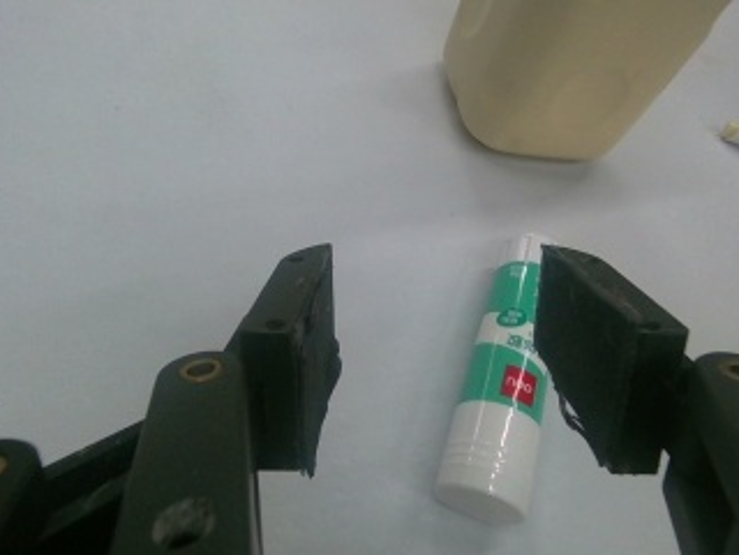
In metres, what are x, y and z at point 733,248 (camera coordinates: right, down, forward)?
(0.183, -0.015, 0.244)

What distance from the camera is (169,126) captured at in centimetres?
20.2

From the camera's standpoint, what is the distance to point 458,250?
0.662ft

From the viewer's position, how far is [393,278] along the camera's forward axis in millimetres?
187

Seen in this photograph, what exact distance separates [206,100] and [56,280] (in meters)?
0.099

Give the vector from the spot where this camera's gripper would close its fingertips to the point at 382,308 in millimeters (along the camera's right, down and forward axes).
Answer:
(-9, 9, 68)

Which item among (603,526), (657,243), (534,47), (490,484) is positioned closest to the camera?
(490,484)

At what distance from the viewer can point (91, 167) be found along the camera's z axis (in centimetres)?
18.4

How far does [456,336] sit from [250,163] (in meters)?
0.106

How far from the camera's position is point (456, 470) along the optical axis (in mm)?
136

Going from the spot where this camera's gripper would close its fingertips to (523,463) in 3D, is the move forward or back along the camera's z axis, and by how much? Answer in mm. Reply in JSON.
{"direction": "forward", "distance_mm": 25}

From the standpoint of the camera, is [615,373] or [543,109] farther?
[543,109]

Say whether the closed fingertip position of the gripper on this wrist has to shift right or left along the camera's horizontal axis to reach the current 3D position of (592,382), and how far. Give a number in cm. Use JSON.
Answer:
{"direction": "right", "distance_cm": 2.4}

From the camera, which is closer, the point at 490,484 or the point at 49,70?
the point at 490,484

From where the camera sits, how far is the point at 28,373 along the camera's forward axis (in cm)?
14.2

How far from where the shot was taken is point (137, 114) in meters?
0.202

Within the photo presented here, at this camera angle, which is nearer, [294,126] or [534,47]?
[534,47]

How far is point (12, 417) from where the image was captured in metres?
0.135

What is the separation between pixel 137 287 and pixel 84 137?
7.0 centimetres

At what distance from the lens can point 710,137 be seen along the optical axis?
0.977 ft

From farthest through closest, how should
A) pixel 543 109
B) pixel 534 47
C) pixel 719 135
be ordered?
pixel 719 135, pixel 543 109, pixel 534 47

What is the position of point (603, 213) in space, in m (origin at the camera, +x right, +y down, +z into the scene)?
(0.112, -0.030, 0.235)

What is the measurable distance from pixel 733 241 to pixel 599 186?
0.076 metres

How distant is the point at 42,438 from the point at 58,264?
0.055 meters

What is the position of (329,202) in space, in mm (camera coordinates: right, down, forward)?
(-16, -30, 200)

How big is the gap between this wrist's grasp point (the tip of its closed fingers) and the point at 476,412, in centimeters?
5.3

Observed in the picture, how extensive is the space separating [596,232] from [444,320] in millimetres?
96
